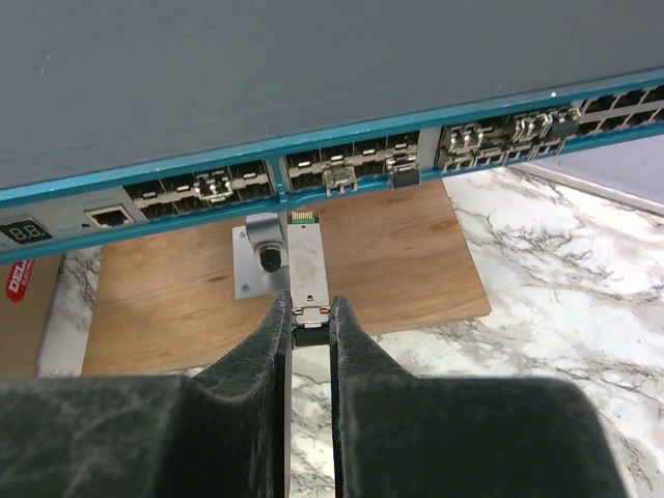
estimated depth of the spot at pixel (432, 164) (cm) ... 19.3
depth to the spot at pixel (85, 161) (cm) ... 15.8
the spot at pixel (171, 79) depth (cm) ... 18.0
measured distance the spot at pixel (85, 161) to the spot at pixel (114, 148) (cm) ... 1.2
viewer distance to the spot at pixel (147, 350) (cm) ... 43.8
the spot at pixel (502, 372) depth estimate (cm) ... 40.2
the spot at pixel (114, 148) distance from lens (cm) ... 16.0
